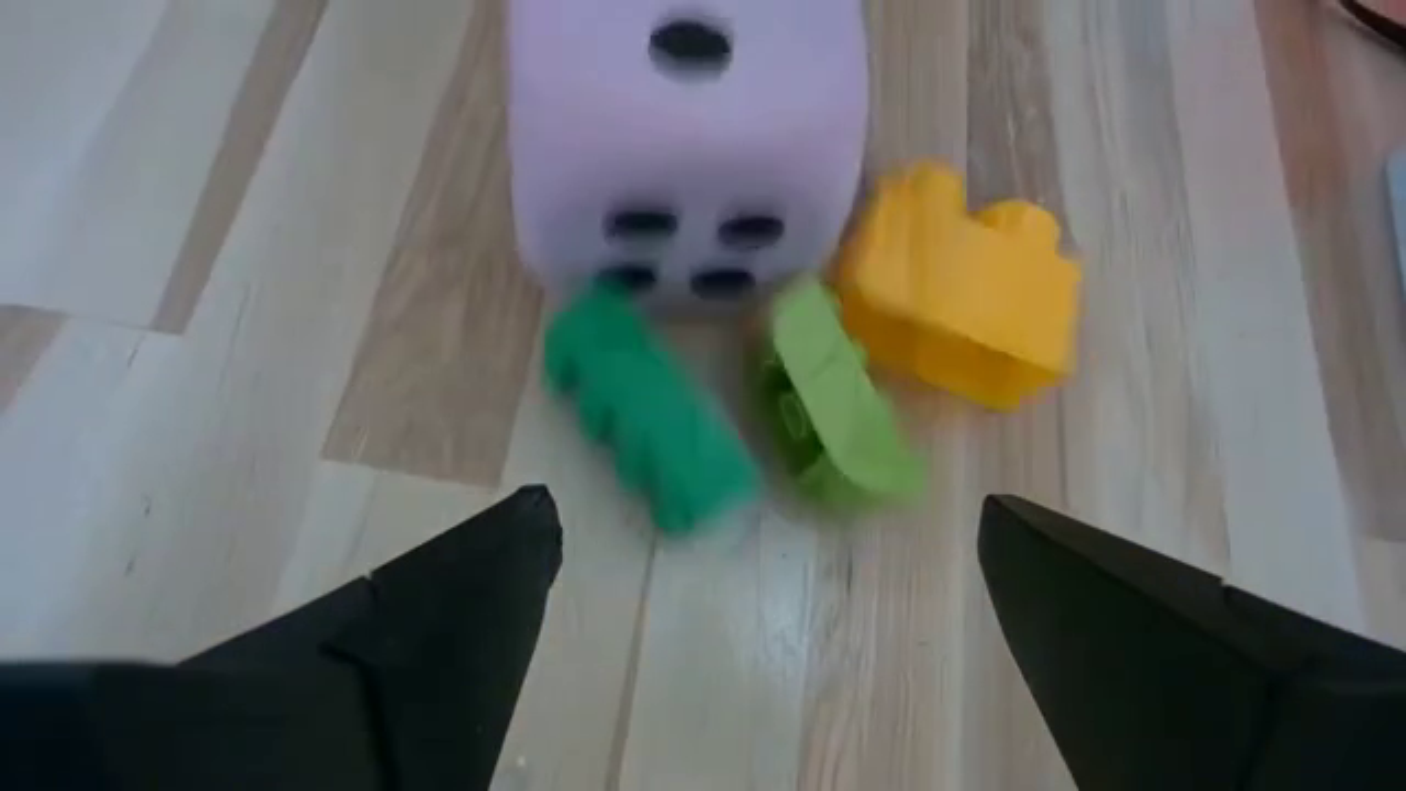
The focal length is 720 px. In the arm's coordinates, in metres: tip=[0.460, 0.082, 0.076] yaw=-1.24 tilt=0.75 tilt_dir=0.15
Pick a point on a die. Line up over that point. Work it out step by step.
Die: at (690, 106)
Going straight down, the gripper lands at: (691, 590)
Error right in the picture ≈ -0.012 m
Error up in the picture ≈ 0.085 m
Picture right, in the arm's axes = (cos(yaw), sin(yaw)) = (cos(-1.24), sin(-1.24)) = (0.325, -0.946)
Picture up, in the arm's axes = (-sin(yaw), cos(yaw)) = (0.946, 0.325)
Move = error right × picture right + error up × picture up = -0.012 × (0.325, -0.946) + 0.085 × (0.946, 0.325) = (0.077, 0.039) m
New position = tip + move = (0.460, 0.082) + (0.077, 0.039) = (0.537, 0.121) m
Length of the move = √(0.077² + 0.039²) = 0.086 m
Lined up before moving (within 0.02 m)? 0.086 ≥ 0.02, so no
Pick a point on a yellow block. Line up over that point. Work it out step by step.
Yellow block: at (954, 282)
Going straight down, the gripper lands at: (691, 590)
Error right in the picture ≈ 0.069 m
Error up in the picture ≈ 0.080 m
Picture right, in the arm's axes = (cos(yaw), sin(yaw)) = (cos(-1.24), sin(-1.24)) = (0.325, -0.946)
Picture up, in the arm's axes = (-sin(yaw), cos(yaw)) = (0.946, 0.325)
Move = error right × picture right + error up × picture up = 0.069 × (0.325, -0.946) + 0.080 × (0.946, 0.325) = (0.098, -0.039) m
New position = tip + move = (0.460, 0.082) + (0.098, -0.039) = (0.558, 0.043) m
Length of the move = √(0.098² + (-0.039)²) = 0.105 m
Lined up before moving (within 0.02 m)? 0.105 ≥ 0.02, so no
